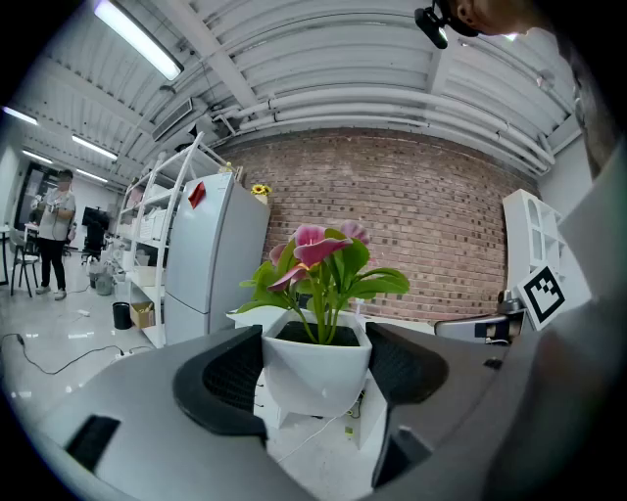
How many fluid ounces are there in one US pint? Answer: 16 fluid ounces
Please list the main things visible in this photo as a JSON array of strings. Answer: ["gripper", "potted plant with pink flowers", "refrigerator", "white shelving", "brick wall", "black-and-white square marker", "person", "ceiling lights", "ceiling pipes", "chair"]
From where this photo was taken, how far away is the surface at (436, 174)? Measure in mm. Answer: 1039 mm.
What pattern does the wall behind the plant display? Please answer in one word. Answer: Brick
Between the flower pot at (316, 374) and the surface at (314, 159), what's the distance? Measure in mm. Answer: 1611 mm.
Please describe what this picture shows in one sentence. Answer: A wide-angle view shows a gripper holding a white pot with a pink-flowered plant in a room with a refrigerator, white shelving, and a brick wall, while a person stands in the background.
